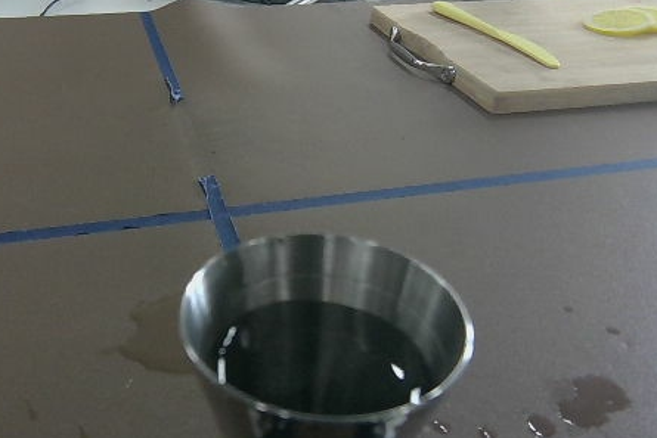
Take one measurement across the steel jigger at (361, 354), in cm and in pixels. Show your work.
True span ~ 4.6 cm
Edge pixels: (217, 419), (466, 308)
Span in the image = sqrt((466 - 217)**2 + (419 - 308)**2) = 273 px
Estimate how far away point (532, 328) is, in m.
0.288
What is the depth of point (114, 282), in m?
0.311
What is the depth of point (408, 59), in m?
0.566
